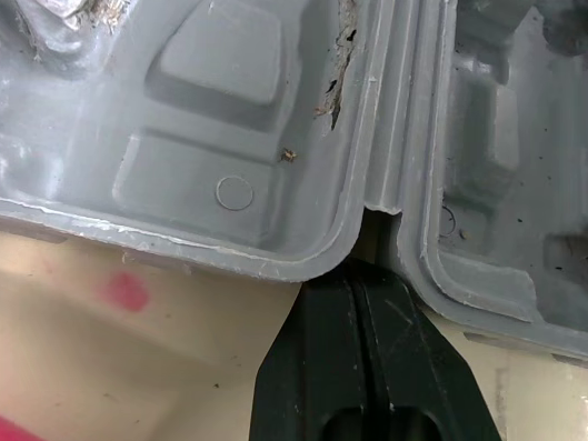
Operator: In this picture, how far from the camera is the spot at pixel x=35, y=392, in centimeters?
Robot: 8.2cm
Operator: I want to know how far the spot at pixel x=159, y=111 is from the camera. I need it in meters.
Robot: 0.098m
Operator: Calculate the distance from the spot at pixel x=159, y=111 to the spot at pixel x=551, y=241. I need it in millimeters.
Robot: 101mm
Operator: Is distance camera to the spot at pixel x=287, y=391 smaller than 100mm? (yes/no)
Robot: yes
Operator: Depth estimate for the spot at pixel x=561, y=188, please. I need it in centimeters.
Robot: 11.3cm
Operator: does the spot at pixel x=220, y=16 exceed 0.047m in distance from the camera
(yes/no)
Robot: yes
